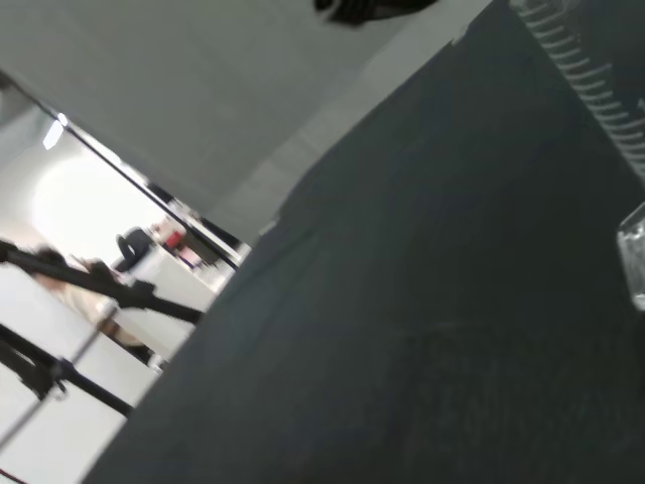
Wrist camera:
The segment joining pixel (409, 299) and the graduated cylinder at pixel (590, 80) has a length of 15 cm.
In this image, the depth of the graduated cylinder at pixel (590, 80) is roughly 32 cm.
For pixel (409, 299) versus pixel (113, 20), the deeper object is pixel (113, 20).
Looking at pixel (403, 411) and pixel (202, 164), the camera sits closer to pixel (403, 411).
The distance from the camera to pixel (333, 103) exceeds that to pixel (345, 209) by 116 cm.
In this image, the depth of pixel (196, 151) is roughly 182 cm.
